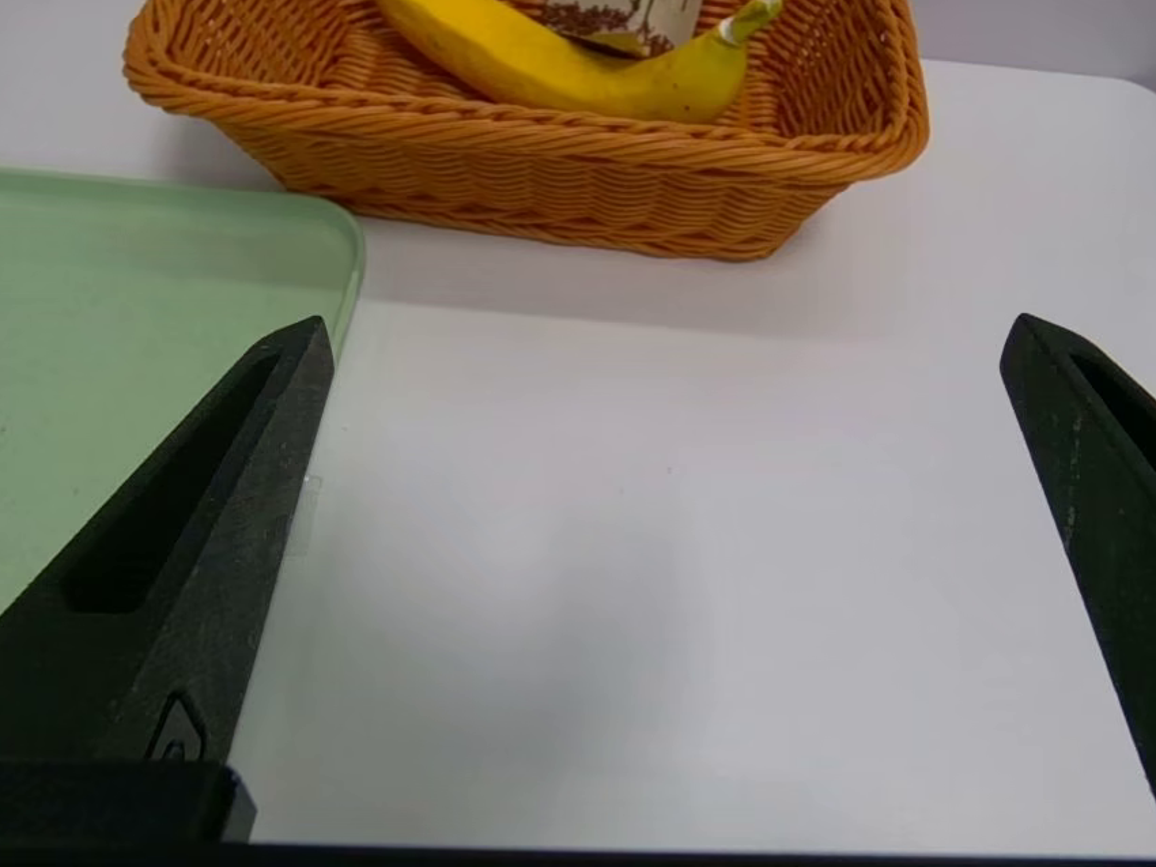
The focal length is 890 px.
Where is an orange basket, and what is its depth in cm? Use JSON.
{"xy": [269, 55], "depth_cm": 39.5}
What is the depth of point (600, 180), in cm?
33.6
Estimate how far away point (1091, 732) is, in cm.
28.1
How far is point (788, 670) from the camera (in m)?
0.286
